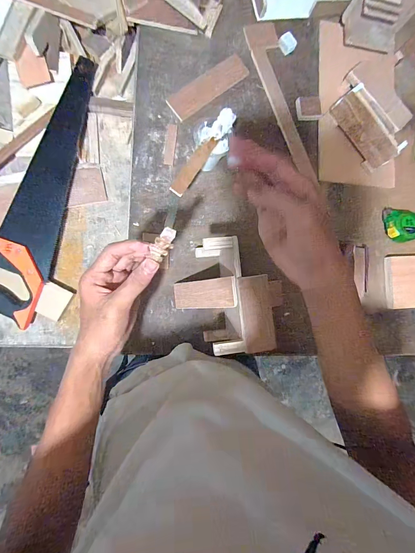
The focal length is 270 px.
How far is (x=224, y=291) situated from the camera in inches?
17.46

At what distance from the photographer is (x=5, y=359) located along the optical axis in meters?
1.24

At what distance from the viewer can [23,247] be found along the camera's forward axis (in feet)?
1.68

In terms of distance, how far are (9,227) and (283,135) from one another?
577mm

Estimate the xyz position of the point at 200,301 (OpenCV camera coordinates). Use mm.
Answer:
(-13, 45, 488)

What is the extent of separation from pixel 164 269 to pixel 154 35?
0.46 metres

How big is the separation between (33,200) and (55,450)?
17.07 inches

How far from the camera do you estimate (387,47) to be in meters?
0.63

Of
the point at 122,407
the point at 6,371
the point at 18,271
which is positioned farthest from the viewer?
the point at 6,371

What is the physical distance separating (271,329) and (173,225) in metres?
0.27

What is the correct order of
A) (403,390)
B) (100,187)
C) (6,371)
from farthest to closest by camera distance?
(403,390) → (6,371) → (100,187)

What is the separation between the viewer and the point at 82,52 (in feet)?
1.80

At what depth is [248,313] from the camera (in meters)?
0.42

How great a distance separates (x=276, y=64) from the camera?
1.948ft

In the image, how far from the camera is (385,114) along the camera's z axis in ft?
1.93

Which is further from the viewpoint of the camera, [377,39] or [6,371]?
[6,371]

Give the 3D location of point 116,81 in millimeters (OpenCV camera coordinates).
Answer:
(-190, -408, 573)

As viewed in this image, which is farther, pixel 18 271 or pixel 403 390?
pixel 403 390

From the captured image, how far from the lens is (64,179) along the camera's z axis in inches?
21.18

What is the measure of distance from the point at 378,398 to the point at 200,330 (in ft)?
1.04

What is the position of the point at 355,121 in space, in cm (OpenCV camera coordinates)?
(30.4, -31.8, 56.1)

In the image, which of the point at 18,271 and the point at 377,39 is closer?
the point at 18,271

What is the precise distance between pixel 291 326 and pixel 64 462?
339 millimetres
